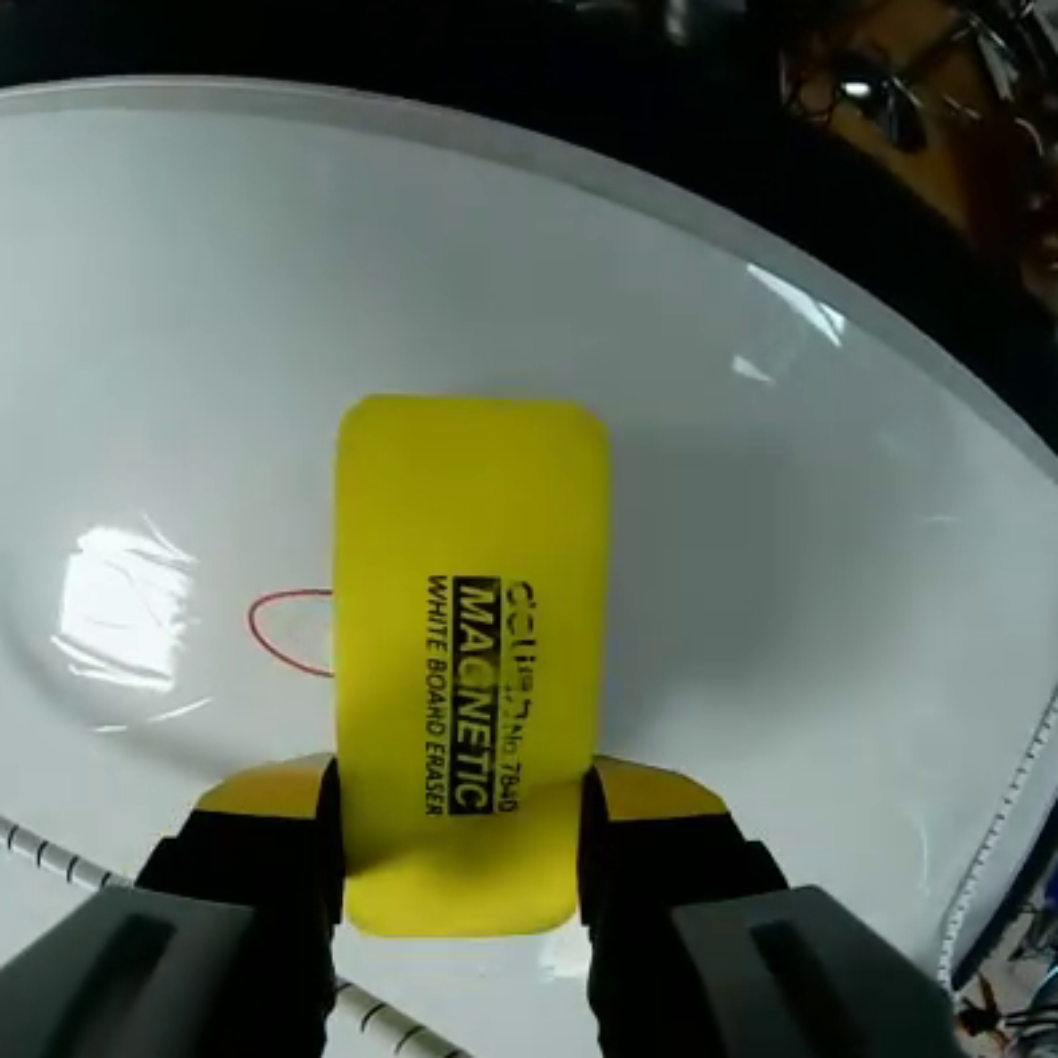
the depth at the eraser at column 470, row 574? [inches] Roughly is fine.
3 in

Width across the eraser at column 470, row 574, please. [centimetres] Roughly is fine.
4 cm

